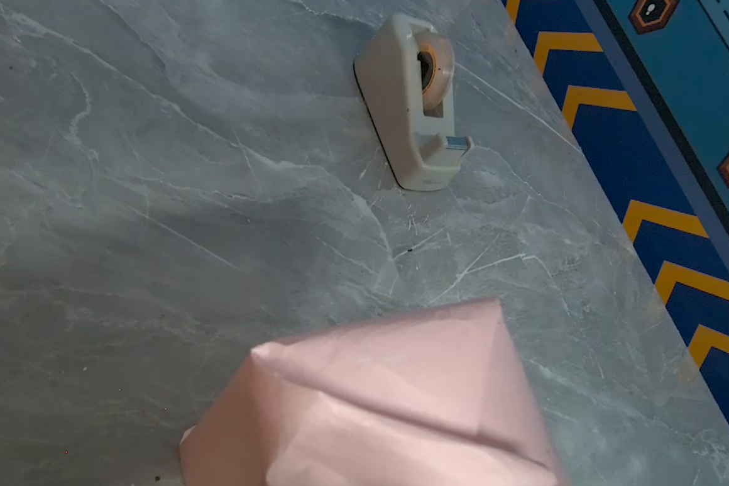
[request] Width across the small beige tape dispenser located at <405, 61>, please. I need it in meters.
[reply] Around 0.064 m.
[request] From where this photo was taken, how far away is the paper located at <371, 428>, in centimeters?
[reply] Around 9.2 cm.
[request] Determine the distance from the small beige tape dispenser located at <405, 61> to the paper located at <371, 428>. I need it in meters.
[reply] Around 0.292 m.
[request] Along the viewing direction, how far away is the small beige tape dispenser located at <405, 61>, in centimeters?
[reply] Around 30.8 cm.
